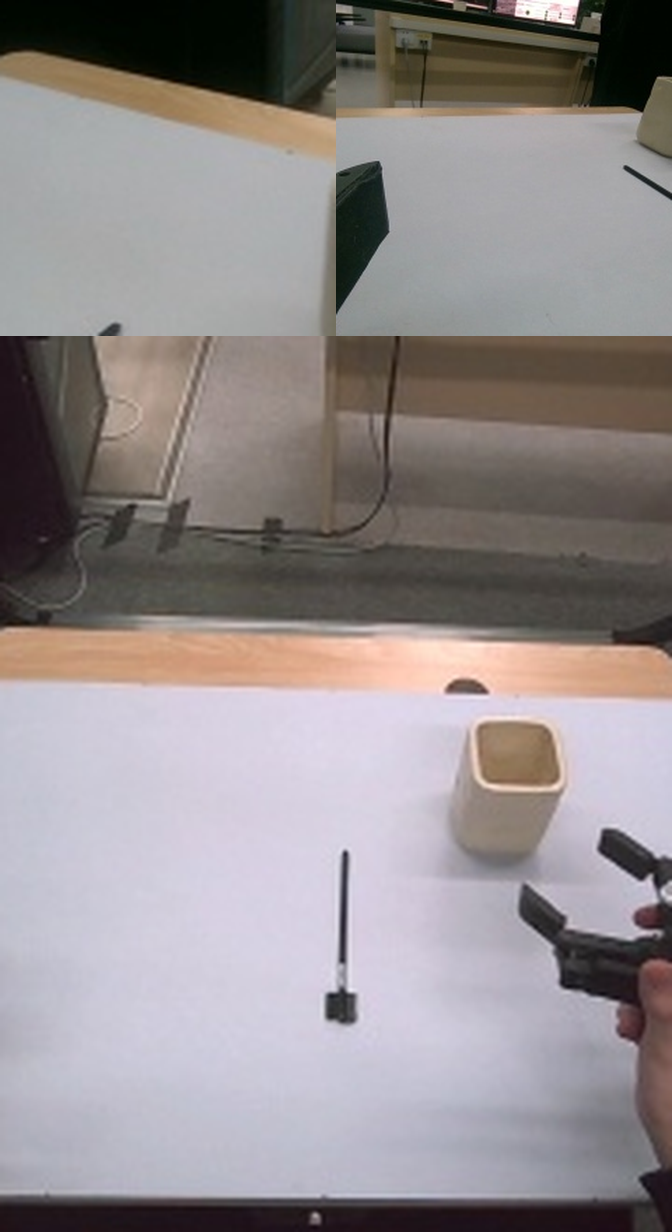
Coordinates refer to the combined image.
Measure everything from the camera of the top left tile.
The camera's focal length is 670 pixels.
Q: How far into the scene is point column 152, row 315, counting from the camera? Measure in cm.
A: 33 cm.
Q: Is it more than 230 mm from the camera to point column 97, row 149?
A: Yes.
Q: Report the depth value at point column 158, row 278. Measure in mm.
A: 361 mm.
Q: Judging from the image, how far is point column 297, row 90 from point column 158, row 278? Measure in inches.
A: 65 in.
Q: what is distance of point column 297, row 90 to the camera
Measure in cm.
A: 195 cm.
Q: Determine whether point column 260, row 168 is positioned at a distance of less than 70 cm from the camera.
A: Yes.
